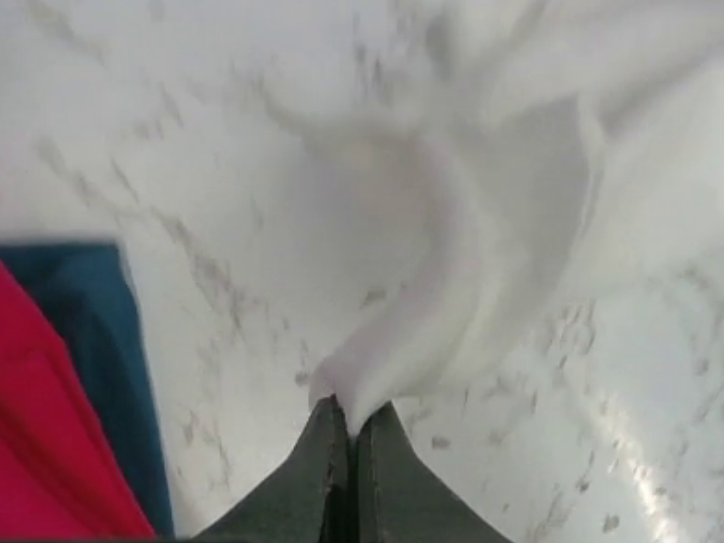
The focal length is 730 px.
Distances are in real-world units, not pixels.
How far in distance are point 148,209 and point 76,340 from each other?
90mm

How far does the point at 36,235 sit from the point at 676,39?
40.4cm

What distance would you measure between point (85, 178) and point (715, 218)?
367 mm

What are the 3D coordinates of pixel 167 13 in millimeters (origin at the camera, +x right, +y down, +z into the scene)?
(-123, -162, 469)

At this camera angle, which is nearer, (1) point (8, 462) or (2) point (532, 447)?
(1) point (8, 462)

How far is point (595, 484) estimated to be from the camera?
1.308 ft

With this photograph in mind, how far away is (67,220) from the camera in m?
0.442

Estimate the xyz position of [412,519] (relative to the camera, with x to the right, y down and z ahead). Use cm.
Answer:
(0.6, 2.9, 8.3)

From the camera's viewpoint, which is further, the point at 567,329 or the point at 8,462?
the point at 567,329

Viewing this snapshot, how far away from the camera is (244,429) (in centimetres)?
41.2

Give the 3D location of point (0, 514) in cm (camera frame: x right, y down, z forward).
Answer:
(-16.0, 10.8, 31.3)

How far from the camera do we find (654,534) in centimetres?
39.2

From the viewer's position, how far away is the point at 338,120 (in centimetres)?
44.9

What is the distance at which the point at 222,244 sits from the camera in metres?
0.435

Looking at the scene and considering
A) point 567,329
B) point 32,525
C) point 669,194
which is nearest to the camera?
point 32,525

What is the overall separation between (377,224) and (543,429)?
0.502 feet

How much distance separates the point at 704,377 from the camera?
0.409 metres

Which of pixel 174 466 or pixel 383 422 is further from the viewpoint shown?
pixel 174 466

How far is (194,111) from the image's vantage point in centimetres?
45.4

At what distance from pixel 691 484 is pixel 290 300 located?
0.822 feet

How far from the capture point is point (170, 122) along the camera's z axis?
45.3 centimetres

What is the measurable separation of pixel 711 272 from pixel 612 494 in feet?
0.465

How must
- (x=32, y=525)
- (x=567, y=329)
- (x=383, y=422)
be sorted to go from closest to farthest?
1. (x=383, y=422)
2. (x=32, y=525)
3. (x=567, y=329)
